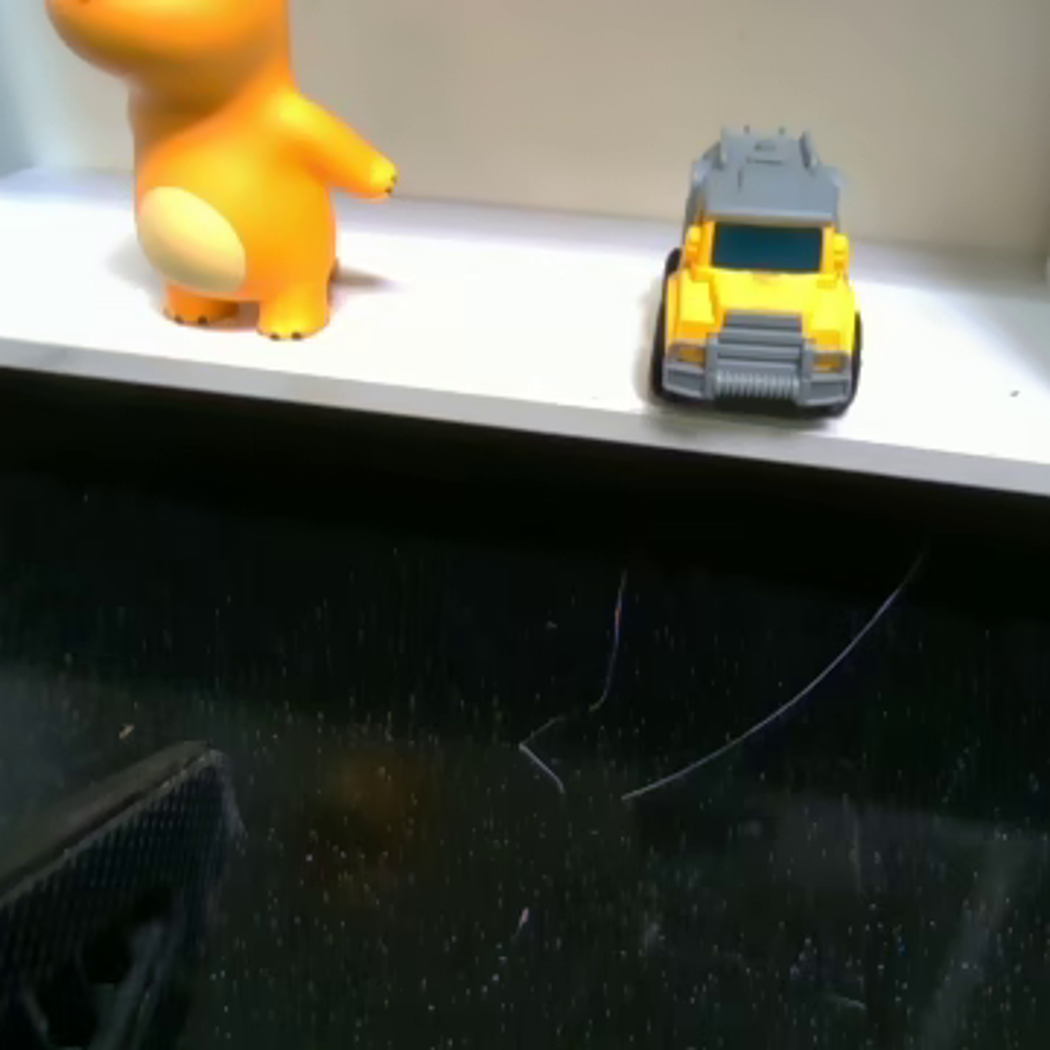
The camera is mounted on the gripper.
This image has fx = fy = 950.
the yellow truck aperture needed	2.1 inches
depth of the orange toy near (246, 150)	11.8 inches
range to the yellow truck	10.6 inches
